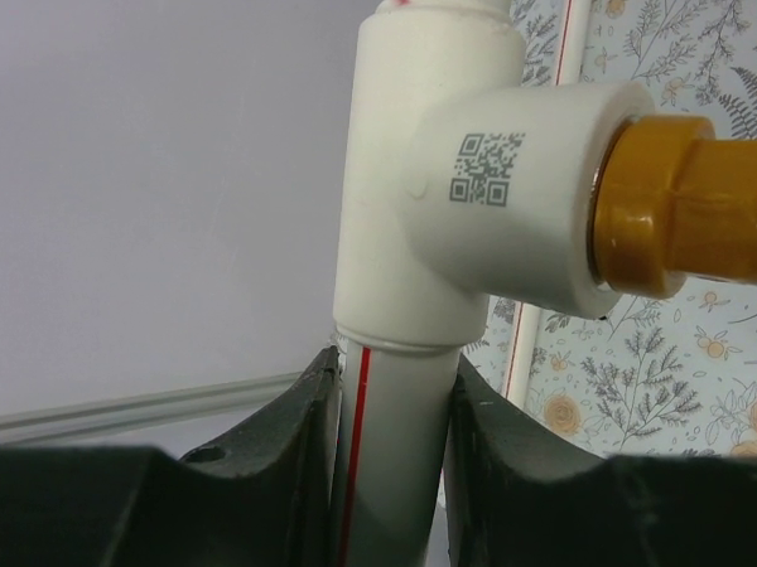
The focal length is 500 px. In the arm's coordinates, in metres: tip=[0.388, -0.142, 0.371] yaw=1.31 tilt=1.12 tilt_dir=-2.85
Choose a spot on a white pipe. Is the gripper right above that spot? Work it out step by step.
White pipe: at (570, 52)
Where the gripper would land: (725, 321)
Offset right in the picture ≈ -0.125 m
Offset up in the picture ≈ 0.259 m
Picture right, in the arm's axes = (cos(yaw), sin(yaw)) = (cos(1.31), sin(1.31)) = (0.258, 0.966)
Picture up, in the arm's axes = (-sin(yaw), cos(yaw)) = (-0.966, 0.258)
Move = offset right * picture right + offset up * picture up = -0.125 * (0.258, 0.966) + 0.259 * (-0.966, 0.258) = (-0.282, -0.054) m
New position = tip + move = (0.388, -0.142) + (-0.282, -0.054) = (0.106, -0.196) m
Length of the move = sqrt((-0.282)^2 + (-0.054)^2) = 0.287 m
Lined up (within 0.02 m)? 0.287 >= 0.02, so no
